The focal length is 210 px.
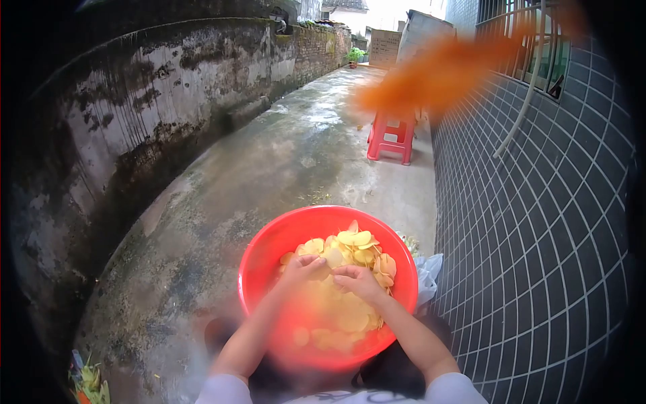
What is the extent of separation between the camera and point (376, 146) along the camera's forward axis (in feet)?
5.493

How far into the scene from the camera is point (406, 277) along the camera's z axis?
22.61 inches

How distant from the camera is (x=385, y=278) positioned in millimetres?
622

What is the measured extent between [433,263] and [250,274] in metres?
0.839

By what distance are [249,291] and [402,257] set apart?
482 millimetres

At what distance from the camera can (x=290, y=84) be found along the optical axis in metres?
3.066

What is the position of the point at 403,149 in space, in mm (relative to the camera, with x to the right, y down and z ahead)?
(679, -486, 1656)

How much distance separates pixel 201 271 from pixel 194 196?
2.231ft

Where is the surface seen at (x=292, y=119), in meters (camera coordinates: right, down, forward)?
(-0.395, -1.047, 2.343)

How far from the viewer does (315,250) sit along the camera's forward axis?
710 mm

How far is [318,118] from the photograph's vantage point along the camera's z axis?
7.896ft

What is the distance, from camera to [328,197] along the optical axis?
1.402 m

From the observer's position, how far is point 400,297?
1.846 ft

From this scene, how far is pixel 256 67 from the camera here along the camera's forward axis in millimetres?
2082

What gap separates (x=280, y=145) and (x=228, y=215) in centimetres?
91.3

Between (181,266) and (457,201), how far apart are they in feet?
5.183

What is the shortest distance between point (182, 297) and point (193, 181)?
1.007 meters

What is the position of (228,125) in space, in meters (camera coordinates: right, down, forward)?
(-1.041, -0.862, 1.931)
